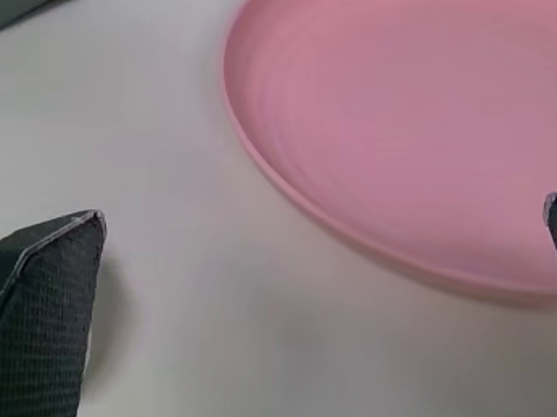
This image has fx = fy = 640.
[request] From where this photo was taken, how far away is the point at (522,5) (centimeters)?
[reply] Looking through the camera, the point at (522,5) is about 30 centimeters away.
[request] Give me the range from the camera to the point at (148,388). Answer in centimeters.
[reply] From the viewpoint of this photo, the point at (148,388) is 17 centimeters away.
[request] How far into the scene is the point at (21,390), counting from the camera (centimeters)?
[reply] The point at (21,390) lies at roughly 7 centimeters from the camera.
